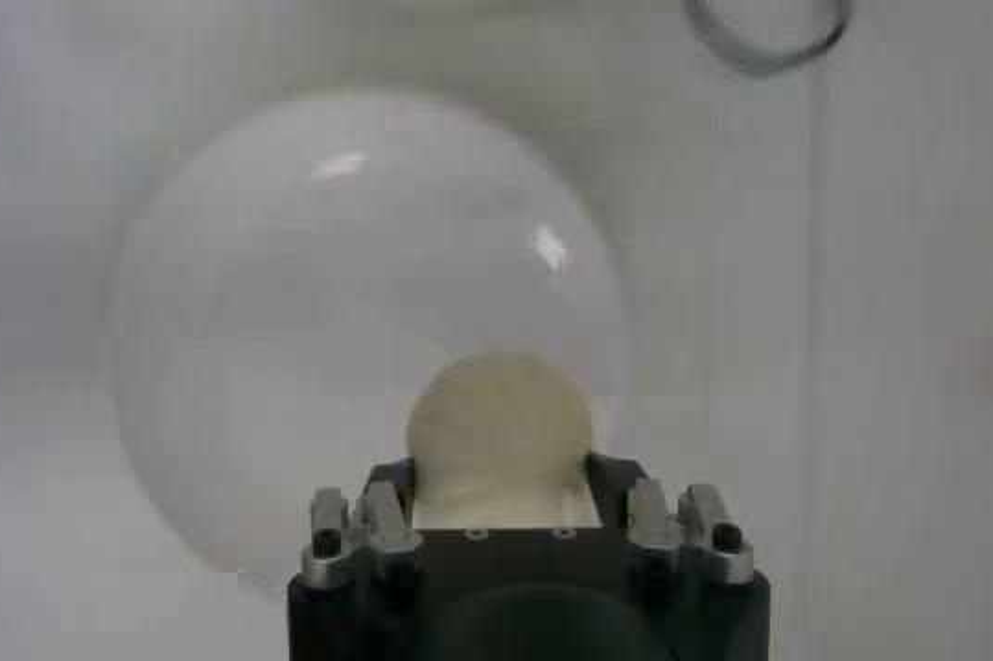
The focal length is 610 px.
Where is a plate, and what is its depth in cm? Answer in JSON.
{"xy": [253, 278], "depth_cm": 35.4}
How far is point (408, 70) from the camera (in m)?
0.383
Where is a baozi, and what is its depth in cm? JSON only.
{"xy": [498, 431], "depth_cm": 22.0}
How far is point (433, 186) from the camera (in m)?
0.381
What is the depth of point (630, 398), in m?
0.433
